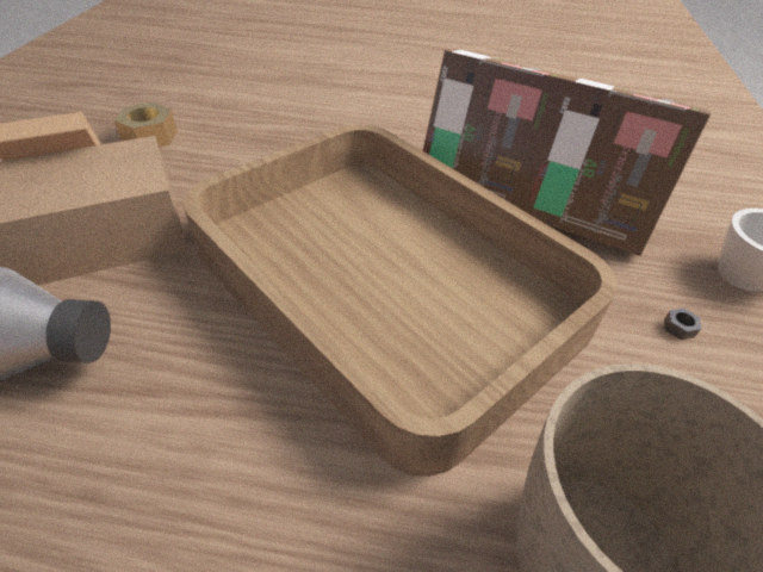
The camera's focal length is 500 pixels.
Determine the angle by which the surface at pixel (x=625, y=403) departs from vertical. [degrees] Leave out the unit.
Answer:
4
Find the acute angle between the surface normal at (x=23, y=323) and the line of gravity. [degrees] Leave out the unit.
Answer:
40
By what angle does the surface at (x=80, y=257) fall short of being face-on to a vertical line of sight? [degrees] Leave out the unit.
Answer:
90
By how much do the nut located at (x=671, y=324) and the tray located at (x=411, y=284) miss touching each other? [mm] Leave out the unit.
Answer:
41
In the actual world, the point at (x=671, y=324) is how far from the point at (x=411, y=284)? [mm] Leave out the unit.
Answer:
149
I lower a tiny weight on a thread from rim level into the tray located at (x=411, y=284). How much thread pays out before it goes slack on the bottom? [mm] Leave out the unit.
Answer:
30
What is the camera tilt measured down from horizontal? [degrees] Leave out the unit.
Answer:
46
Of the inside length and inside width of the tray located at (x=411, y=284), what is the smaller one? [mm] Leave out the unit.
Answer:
141
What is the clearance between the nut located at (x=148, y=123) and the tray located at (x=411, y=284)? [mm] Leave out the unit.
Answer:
117
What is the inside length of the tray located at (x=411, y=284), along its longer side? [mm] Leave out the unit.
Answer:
207
